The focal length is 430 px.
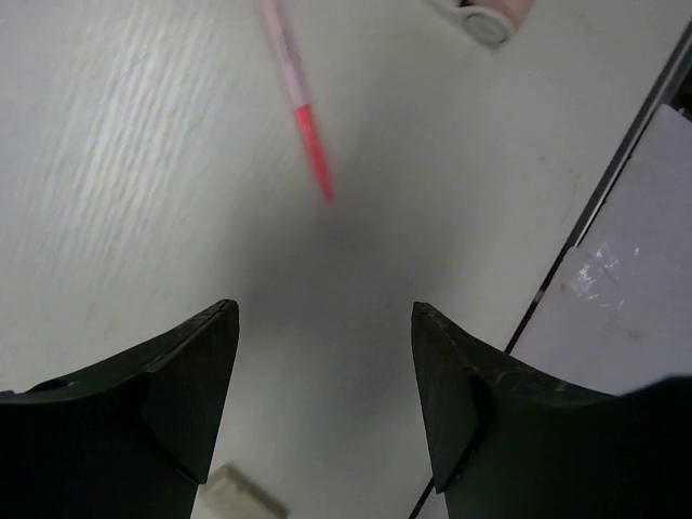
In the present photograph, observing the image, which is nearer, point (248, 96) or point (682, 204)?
point (248, 96)

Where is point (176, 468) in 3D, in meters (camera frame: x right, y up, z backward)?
(-0.036, -0.046, -0.095)

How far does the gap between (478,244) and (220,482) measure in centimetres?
19.1

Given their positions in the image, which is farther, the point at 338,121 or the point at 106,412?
the point at 338,121

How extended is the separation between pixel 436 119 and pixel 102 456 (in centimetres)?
19.4

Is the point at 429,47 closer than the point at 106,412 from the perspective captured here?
No

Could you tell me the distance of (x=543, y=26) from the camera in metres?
0.206

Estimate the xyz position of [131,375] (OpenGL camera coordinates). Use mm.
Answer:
(-40, -22, -81)

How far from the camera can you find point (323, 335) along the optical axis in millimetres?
226

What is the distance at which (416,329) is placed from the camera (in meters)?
0.138

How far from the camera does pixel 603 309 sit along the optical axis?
26.0 cm

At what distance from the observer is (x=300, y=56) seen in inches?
7.35

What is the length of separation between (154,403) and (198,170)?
13.0 centimetres

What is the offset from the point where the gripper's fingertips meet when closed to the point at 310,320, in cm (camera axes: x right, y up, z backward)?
(-0.9, -1.3, -7.3)

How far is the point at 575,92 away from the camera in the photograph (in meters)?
0.219

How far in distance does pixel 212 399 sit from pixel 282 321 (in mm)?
99

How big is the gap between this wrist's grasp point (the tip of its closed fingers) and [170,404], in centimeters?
6.7

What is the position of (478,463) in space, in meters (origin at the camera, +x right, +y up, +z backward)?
(0.026, -0.037, -0.078)

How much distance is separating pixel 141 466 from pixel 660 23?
29.6 cm

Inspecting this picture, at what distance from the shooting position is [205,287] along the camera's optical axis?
0.206m

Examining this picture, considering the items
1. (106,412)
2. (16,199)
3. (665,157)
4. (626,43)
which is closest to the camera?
(106,412)

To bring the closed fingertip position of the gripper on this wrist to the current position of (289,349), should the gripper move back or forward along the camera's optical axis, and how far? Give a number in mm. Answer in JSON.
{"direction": "forward", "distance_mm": 75}

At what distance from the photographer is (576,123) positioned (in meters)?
0.224

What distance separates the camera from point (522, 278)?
0.243 meters

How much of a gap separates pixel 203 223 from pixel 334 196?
63 mm

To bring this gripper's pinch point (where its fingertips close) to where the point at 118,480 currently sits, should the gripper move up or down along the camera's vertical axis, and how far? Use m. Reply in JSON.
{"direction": "down", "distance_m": 0.020}

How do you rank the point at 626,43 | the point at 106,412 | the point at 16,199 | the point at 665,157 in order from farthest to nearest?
the point at 665,157 > the point at 626,43 > the point at 16,199 > the point at 106,412
